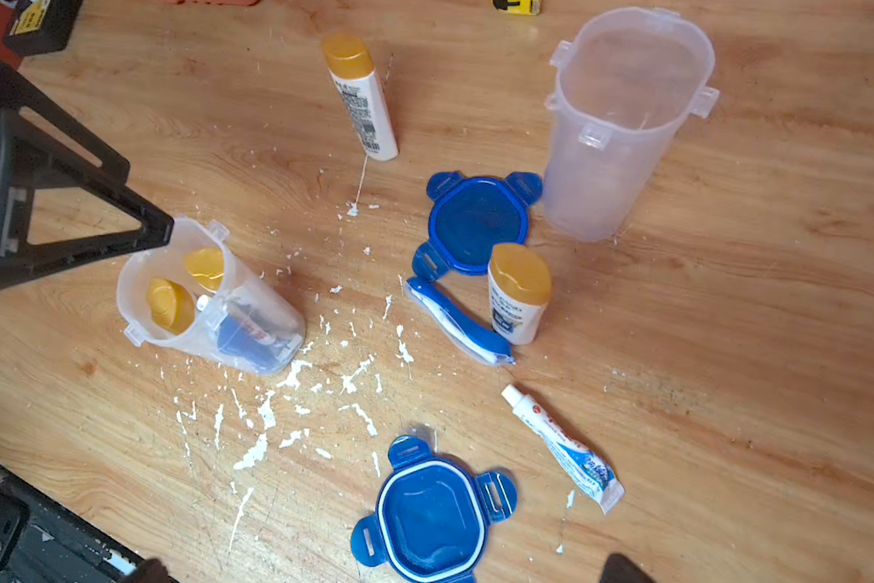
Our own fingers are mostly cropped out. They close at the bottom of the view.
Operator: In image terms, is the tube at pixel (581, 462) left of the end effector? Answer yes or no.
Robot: no
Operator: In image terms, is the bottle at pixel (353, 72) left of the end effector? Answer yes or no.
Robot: yes
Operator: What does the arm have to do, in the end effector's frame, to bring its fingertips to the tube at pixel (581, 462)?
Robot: right by 5.4 inches, down by 5.2 inches, forward by 7.1 inches
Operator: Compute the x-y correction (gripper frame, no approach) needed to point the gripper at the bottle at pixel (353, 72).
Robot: left by 1.1 inches, up by 3.9 inches
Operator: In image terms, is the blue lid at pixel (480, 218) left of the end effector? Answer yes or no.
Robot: no
